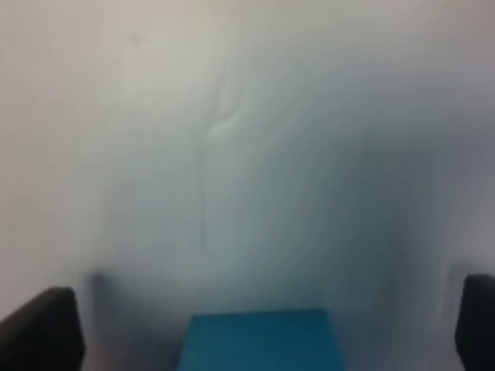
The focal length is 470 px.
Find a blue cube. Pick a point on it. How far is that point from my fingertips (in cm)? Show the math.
Where the fingertips would meet: at (258, 303), depth ≈ 12.0 cm
Blue cube: at (261, 340), depth ≈ 12.2 cm
Forward = object depth - fingertip depth = 12.2 - 12.0 = 0.2 cm
Right of the fingertips ≈ 0.1 cm
Down from the fingertips ≈ 1.0 cm
Straight-line distance = √(forward² + right² + down²) = √(0.2² + 0.1² + 1.0²) = 1.0 cm
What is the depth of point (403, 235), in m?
0.132
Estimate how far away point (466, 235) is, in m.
0.132
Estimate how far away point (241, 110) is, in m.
0.123
